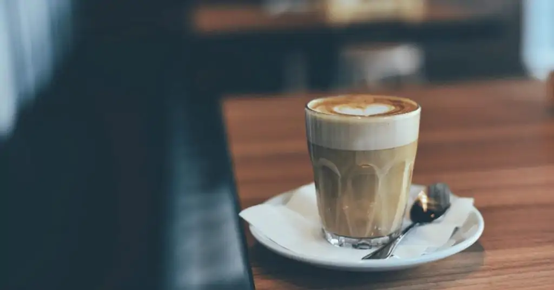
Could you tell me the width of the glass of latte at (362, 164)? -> ~2.7 inches
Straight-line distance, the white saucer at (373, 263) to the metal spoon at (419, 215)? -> ~3.9 inches
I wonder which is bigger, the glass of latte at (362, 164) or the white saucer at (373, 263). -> the white saucer
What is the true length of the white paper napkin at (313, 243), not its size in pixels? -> ~6.2 inches
